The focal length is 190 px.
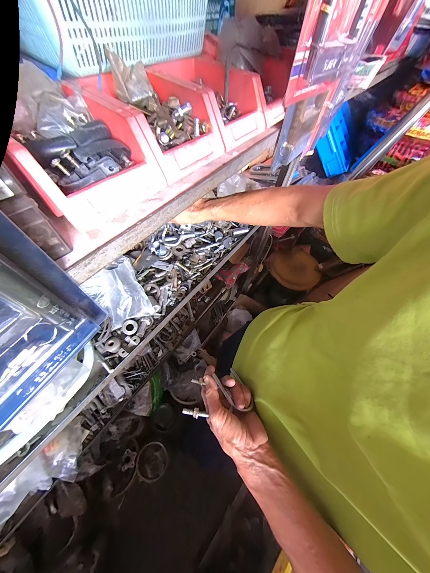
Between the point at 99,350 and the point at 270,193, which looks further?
the point at 99,350

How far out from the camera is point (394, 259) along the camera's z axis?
0.593 ft

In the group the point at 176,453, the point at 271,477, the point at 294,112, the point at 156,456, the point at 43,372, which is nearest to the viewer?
the point at 43,372

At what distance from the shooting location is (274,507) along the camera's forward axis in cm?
22.2

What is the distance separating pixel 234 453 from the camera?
0.824 ft

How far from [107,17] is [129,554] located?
5.391 ft

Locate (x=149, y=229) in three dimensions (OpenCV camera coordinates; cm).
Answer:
(-7.8, -6.8, 22.8)

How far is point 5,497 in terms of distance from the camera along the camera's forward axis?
1.315 ft

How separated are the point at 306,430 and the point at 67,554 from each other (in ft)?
3.352

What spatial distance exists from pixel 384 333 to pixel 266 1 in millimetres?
983

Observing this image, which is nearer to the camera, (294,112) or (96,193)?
(96,193)

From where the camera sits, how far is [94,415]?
1.715ft

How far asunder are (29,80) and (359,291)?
1.300ft

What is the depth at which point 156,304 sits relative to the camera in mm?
425

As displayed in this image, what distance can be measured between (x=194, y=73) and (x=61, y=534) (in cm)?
135.4

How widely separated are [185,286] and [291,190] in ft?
0.991

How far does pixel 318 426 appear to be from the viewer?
0.252 m

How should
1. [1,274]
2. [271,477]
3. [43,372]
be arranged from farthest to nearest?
[271,477], [43,372], [1,274]

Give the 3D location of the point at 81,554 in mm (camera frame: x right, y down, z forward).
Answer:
(-470, 946, 678)

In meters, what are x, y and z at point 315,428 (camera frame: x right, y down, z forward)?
(0.132, 0.187, 0.253)

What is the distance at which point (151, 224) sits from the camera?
0.741ft

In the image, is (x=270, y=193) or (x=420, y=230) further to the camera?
(x=270, y=193)

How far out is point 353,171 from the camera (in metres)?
0.932
